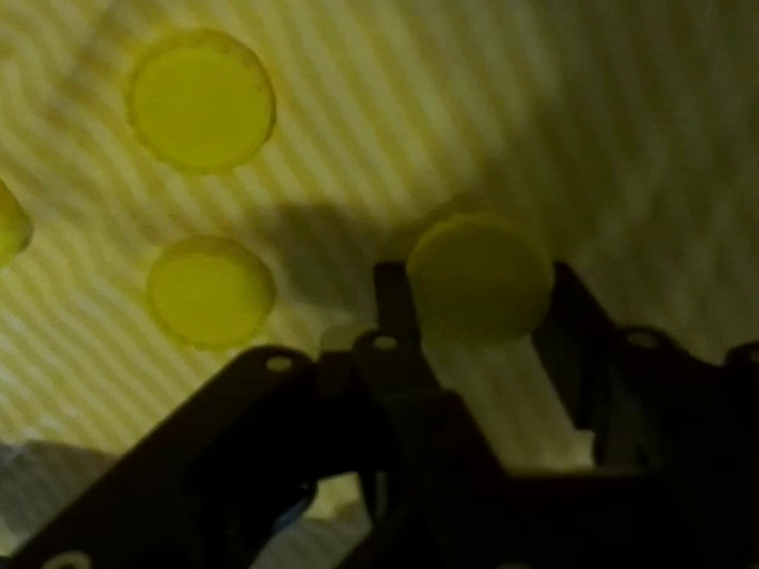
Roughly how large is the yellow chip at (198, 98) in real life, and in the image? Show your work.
Physical size ≈ 3.2 cm
Edge pixels: (168, 36), (233, 167)
Apparent size = √((233 - 168)² + (167 - 36)²) = 146 px
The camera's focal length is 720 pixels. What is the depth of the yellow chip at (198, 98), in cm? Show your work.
Distance from the camera = focal length × physical size / apparent size = 720 × 3.2 / 146 = 15.8 cm
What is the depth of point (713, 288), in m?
0.168
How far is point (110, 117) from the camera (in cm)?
16.2
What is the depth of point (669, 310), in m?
0.173
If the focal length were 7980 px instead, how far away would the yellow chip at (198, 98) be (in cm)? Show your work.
Distance from the camera = focal length × physical size / apparent size = 7980 × 3.2 / 146 = 174.9 cm
